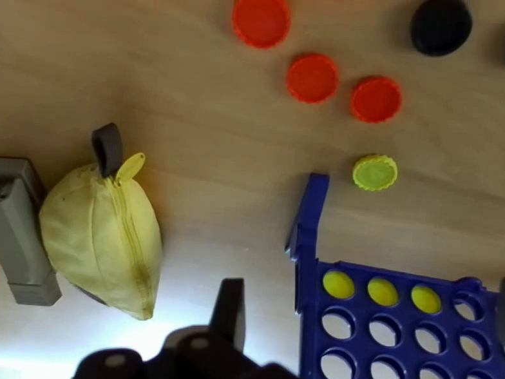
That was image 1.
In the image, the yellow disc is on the right.
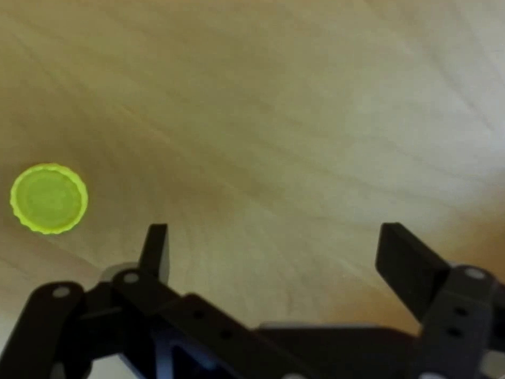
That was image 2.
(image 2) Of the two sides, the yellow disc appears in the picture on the left.
